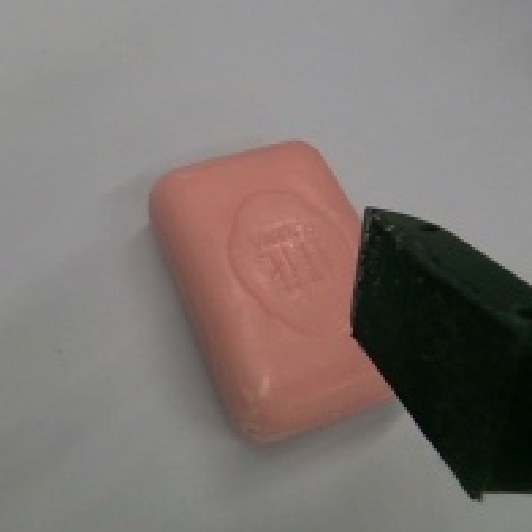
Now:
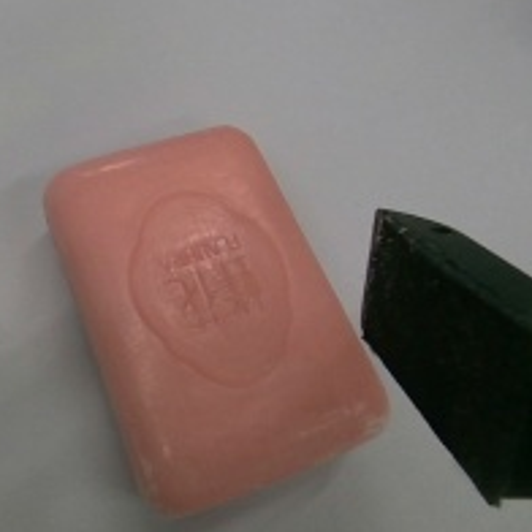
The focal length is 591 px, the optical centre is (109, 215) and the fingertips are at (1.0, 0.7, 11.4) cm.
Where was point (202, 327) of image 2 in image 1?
[288, 290]
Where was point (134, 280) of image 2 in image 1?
[232, 255]
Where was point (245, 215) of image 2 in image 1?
[317, 208]
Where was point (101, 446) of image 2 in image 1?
[197, 394]
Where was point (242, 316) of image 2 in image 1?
[320, 283]
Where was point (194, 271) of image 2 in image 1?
[279, 249]
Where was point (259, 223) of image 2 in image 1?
[328, 215]
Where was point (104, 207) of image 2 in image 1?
[205, 200]
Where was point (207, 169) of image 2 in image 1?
[285, 173]
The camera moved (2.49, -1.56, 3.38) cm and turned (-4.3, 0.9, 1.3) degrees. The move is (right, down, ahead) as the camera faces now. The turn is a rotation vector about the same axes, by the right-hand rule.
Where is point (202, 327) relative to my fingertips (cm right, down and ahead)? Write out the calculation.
Same point in image 1: (288, 290)
Lens distortion: small
With the camera's turn undone = (288, 290) rotated by (4.3, -0.9, -1.3) degrees = (278, 241)
Disparity in y = 241 − 327 = -86 px
Pixels from centre = 241 − 215 = 26 px
Depth = (focal length × move down − pixels from centre × move ahead) ÷ disparity = (591 × (-1.56) − 26 × 3.38) ÷ (-86) = (-921.96 − 87.88) ÷ (-86) = -1009.84 ÷ (-86) = 11.7 cm
Right of the camera = (x − centre x) × depth ÷ focal length = (202 − 109) × 11.7 ÷ 591 = 1.8 cm
Down from the camera = (y − centre y) × depth ÷ focal length = (327 − 215) × 11.7 ÷ 591 = 2.2 cm
Offset = (right, down, depth) − fingertips = (1.8, 2.2, 11.7) − (1.0, 0.7, 11.4) = (0.8, 1.5, 0.3) cm
Would the fingertips close on that exact spot? maybe
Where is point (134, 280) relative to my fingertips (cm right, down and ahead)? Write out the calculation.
Same point in image 1: (232, 255)
Lens distortion: small
With the camera's turn undone = (232, 255) rotated by (4.3, -0.9, -1.3) degrees = (222, 208)
Disparity in x = 222 − 134 = 88 px
Pixels from centre = 222 − 109 = 113 px
Depth = (focal length × move right − pixels from centre × move ahead) ÷ disparity = (591 × 2.49 − 113 × 3.38) ÷ 88 = (1471.59 − 381.94) ÷ 88 = 1089.65 ÷ 88 = 12.4 cm
Right of the camera = (x − centre x) × depth ÷ focal length = (134 − 109) × 12.4 ÷ 591 = 0.5 cm
Down from the camera = (y − centre y) × depth ÷ focal length = (280 − 215) × 12.4 ÷ 591 = 1.4 cm
Offset = (right, down, depth) − fingertips = (0.5, 1.4, 12.4) − (1.0, 0.7, 11.4) = (-0.5, 0.7, 1.0) cm
Would the fingertips close on that exact spot? maybe
